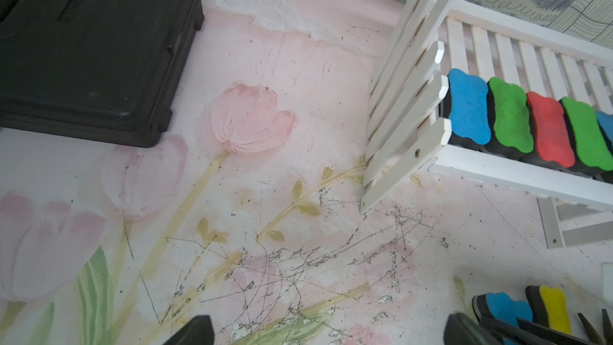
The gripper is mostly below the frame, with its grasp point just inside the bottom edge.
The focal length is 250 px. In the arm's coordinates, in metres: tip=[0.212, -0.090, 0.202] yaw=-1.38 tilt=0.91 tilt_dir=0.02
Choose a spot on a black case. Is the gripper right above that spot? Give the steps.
Black case: at (88, 40)
Where the gripper would land: (293, 315)
Error right in the picture: about -0.228 m
Error up in the picture: about 0.244 m
Picture right, in the arm's axes = (cos(yaw), sin(yaw)) = (cos(-1.38), sin(-1.38)) = (0.190, -0.982)
Picture up, in the arm's axes = (-sin(yaw), cos(yaw)) = (0.982, 0.190)
Move = error right * picture right + error up * picture up = -0.228 * (0.190, -0.982) + 0.244 * (0.982, 0.190) = (0.196, 0.270) m
Goal = tip + move = (0.212, -0.090) + (0.196, 0.270) = (0.408, 0.180) m
Length of the move = sqrt(0.196^2 + 0.270^2) = 0.334 m
Lined up (within 0.02 m)? 0.334 >= 0.02, so no
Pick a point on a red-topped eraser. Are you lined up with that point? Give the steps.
Red-topped eraser: at (552, 142)
Where the gripper would land: (293, 315)
Error right in the picture: about 0.199 m
Error up in the picture: about 0.125 m
Picture right, in the arm's axes = (cos(yaw), sin(yaw)) = (cos(-1.38), sin(-1.38)) = (0.190, -0.982)
Picture up, in the arm's axes = (-sin(yaw), cos(yaw)) = (0.982, 0.190)
Move = error right * picture right + error up * picture up = 0.199 * (0.190, -0.982) + 0.125 * (0.982, 0.190) = (0.161, -0.172) m
Goal = tip + move = (0.212, -0.090) + (0.161, -0.172) = (0.373, -0.262) m
Length of the move = sqrt(0.161^2 + (-0.172)^2) = 0.236 m
Lined up (within 0.02 m)? 0.236 >= 0.02, so no
